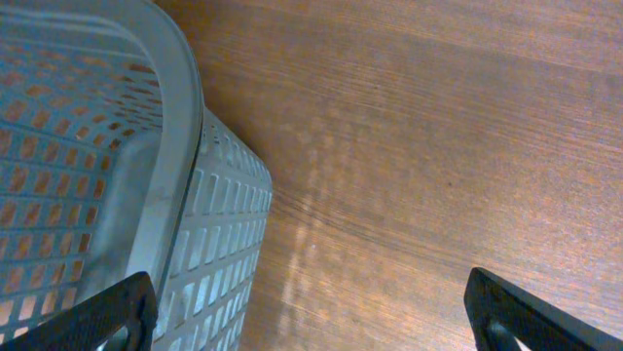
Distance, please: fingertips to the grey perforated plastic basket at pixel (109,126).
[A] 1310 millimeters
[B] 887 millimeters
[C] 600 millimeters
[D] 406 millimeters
D
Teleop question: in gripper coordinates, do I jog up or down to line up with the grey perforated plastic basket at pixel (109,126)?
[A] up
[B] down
B
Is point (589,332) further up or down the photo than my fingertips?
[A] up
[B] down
B
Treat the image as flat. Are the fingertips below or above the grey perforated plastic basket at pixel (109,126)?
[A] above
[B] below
B
